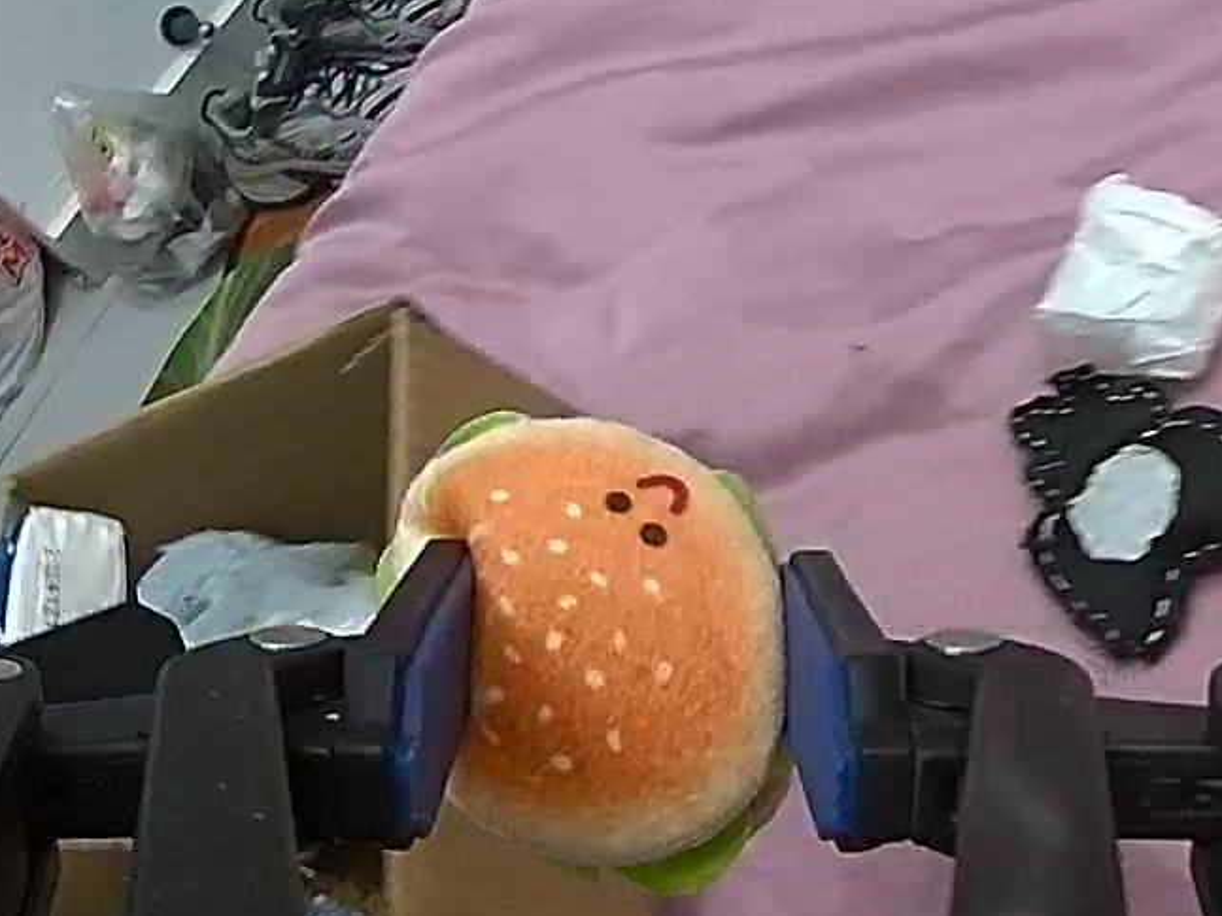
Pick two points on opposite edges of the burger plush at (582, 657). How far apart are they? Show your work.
Physical span ≈ 4.6 cm
Edges: (574, 417), (590, 866)
Apparent span = √((590 − 574)² + (866 − 417)²) = 449 px
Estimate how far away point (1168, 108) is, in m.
0.37
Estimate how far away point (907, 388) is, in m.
0.35
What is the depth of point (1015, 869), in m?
0.07
